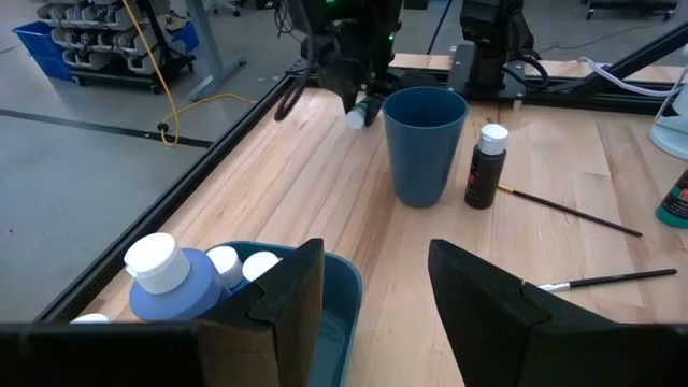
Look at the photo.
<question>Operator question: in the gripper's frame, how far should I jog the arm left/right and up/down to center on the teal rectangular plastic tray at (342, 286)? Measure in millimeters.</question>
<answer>Left by 14 millimeters and down by 113 millimeters</answer>
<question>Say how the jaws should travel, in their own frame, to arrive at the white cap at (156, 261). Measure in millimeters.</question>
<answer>Left by 111 millimeters, down by 39 millimeters and forward by 62 millimeters</answer>
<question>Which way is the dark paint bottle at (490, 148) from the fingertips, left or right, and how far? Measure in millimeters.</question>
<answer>Right by 137 millimeters</answer>
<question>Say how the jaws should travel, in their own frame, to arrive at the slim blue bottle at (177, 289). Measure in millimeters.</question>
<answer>Left by 105 millimeters, down by 60 millimeters and forward by 68 millimeters</answer>
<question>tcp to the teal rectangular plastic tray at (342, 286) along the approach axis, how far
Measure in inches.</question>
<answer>5.9 inches</answer>
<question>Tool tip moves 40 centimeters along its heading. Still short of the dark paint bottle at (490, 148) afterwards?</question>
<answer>No</answer>
